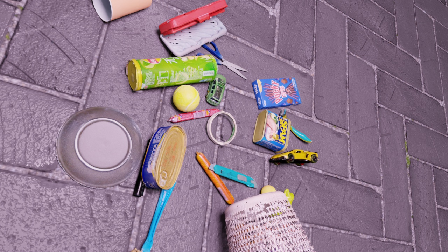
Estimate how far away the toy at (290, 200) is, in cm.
85.8
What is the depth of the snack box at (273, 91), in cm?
96.8
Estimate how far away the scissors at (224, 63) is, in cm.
90.6
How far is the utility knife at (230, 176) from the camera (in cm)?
81.5
